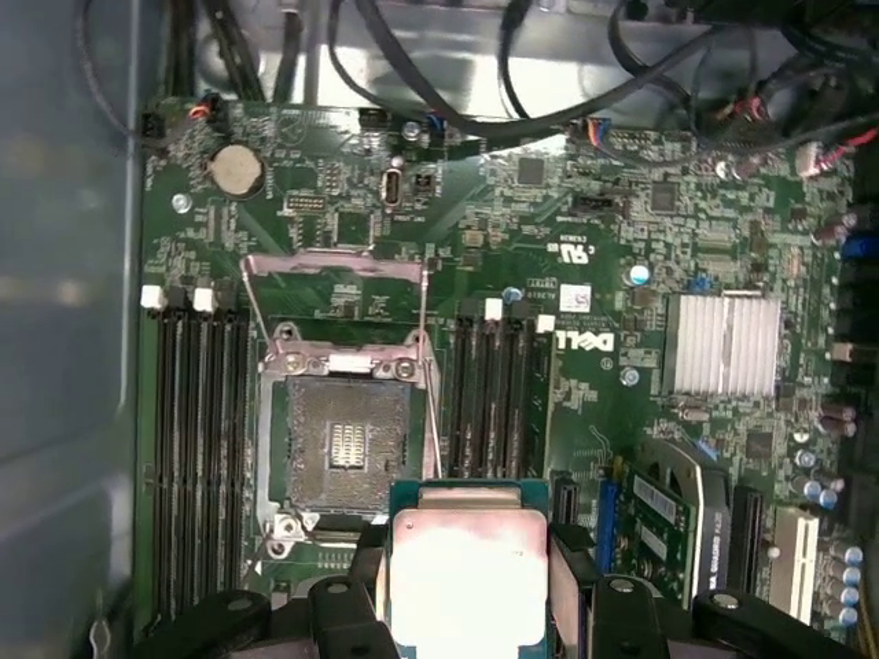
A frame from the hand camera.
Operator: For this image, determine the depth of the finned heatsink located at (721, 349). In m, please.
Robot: 0.231 metres
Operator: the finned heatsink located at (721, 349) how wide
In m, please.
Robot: 0.047 metres
